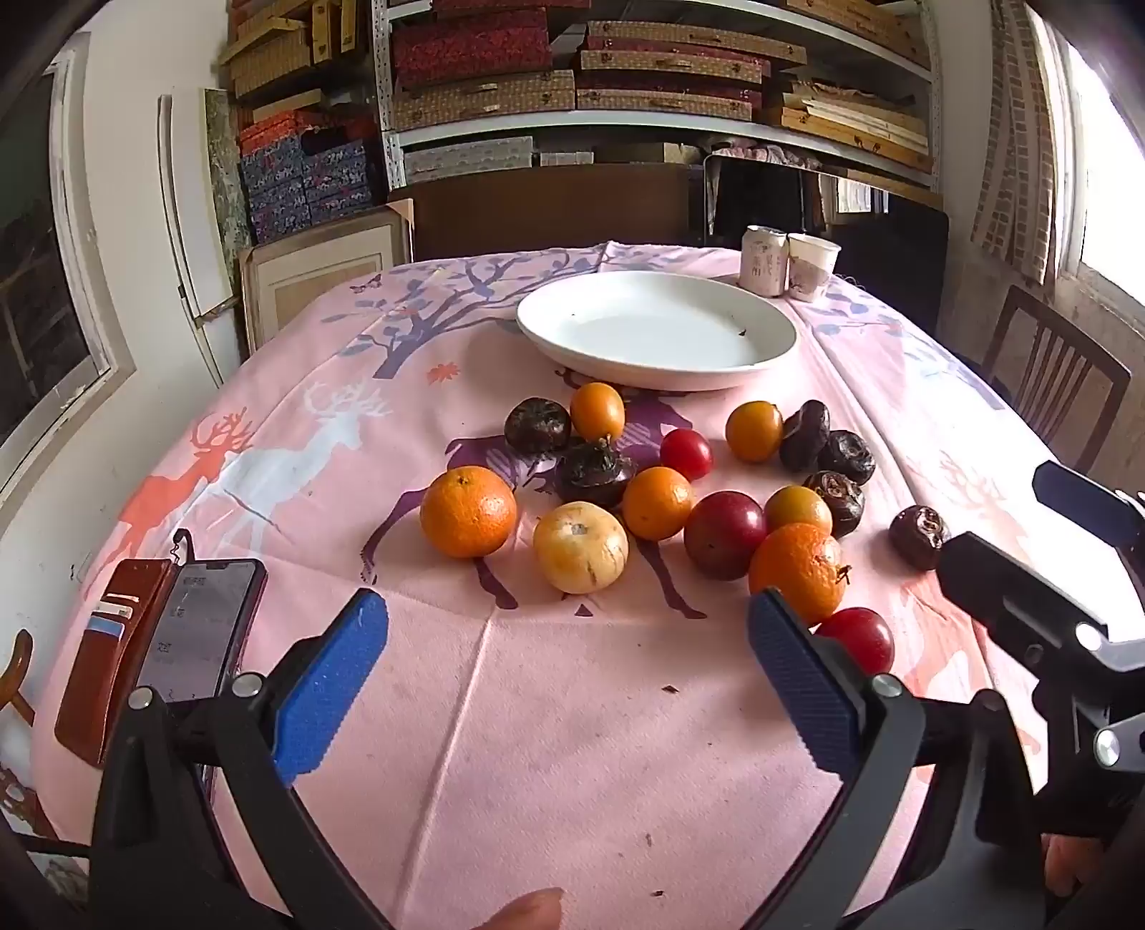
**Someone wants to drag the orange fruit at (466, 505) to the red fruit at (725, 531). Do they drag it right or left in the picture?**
right

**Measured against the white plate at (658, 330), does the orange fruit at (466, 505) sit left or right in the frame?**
left

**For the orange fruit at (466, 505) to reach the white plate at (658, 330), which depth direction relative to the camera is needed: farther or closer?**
farther

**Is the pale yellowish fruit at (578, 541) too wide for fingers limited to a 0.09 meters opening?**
no

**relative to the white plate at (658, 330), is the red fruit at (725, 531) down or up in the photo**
down

